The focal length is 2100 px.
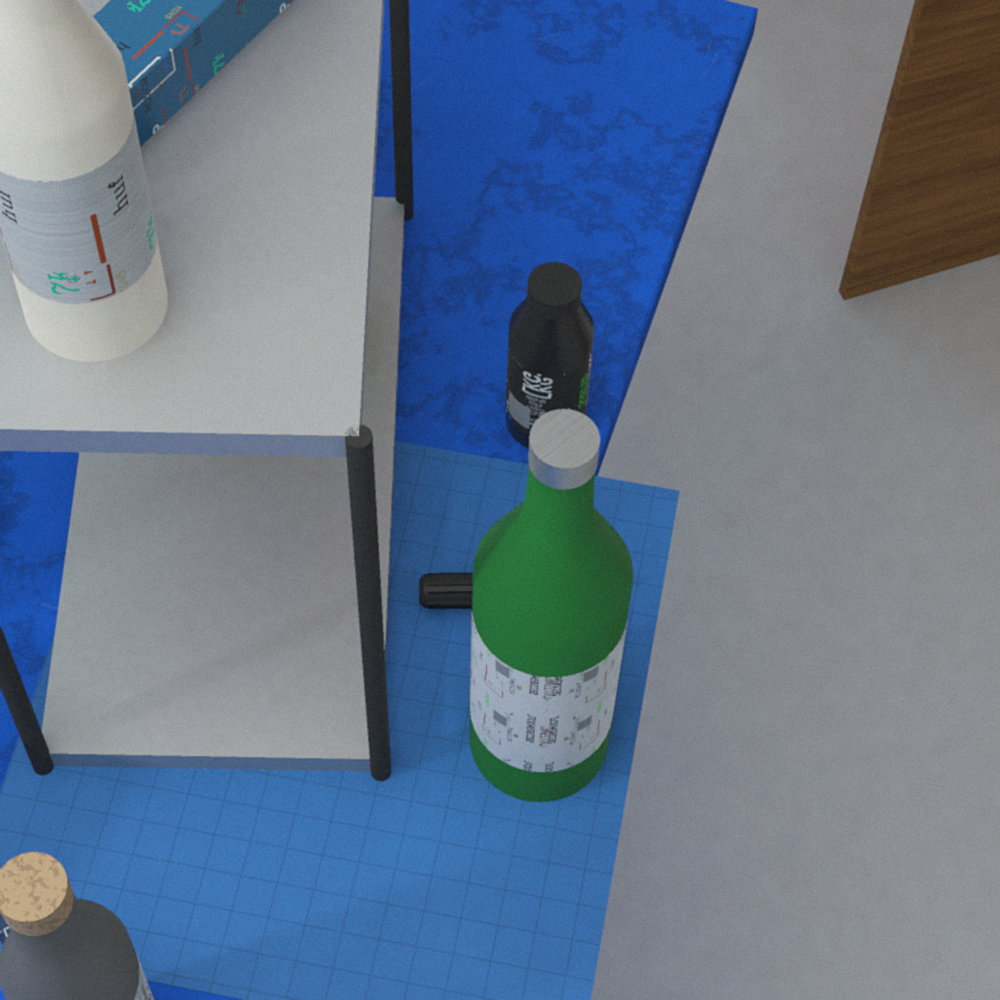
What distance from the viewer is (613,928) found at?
1.92m

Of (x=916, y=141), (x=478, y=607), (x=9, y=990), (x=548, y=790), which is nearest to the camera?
(x=9, y=990)

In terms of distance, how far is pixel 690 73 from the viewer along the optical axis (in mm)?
1406

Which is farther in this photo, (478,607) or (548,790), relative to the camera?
(548,790)

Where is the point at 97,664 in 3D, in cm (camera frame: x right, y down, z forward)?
(-22.0, 9.0, 114.8)

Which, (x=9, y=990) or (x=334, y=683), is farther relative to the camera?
(x=334, y=683)

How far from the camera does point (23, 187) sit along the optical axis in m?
0.77

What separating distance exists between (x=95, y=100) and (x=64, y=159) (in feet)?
0.08

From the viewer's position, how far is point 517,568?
0.95 m

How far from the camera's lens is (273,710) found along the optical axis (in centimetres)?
113.6

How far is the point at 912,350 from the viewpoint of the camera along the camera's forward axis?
2.27m

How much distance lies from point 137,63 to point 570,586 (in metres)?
0.30

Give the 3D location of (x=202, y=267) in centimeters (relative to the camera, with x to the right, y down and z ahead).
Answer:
(-12.7, -9.9, 89.5)

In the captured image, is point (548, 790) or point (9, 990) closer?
point (9, 990)

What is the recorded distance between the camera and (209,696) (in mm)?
1139

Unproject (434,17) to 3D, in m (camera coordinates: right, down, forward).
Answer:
(-0.045, -0.329, 1.428)

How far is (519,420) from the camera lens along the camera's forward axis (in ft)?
4.03

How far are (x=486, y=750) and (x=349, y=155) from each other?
340 millimetres

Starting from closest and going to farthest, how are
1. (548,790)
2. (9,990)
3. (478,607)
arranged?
(9,990)
(478,607)
(548,790)

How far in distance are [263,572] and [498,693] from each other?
20.4 cm

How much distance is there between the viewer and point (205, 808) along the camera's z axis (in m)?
1.12

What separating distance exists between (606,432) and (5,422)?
1.588 ft

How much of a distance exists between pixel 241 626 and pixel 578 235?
351 mm
